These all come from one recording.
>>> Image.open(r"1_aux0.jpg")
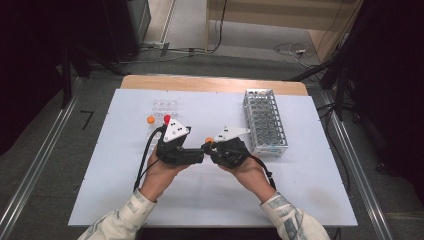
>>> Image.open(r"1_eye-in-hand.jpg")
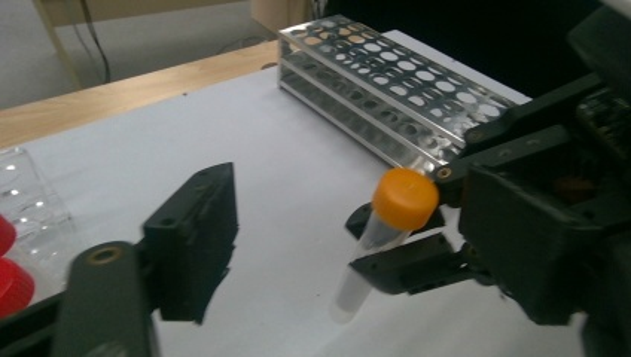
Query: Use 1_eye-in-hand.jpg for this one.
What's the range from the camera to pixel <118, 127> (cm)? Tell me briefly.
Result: Maybe 33cm.
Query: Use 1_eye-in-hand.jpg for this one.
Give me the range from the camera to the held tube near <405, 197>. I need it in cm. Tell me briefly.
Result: The depth is 11cm.
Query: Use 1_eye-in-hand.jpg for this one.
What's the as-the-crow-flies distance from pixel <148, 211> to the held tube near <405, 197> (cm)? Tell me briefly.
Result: approx 23cm
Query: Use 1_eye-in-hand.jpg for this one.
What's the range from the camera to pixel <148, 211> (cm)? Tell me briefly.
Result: Looks like 27cm.
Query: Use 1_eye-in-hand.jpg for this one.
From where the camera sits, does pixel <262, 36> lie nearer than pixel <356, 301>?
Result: Nope
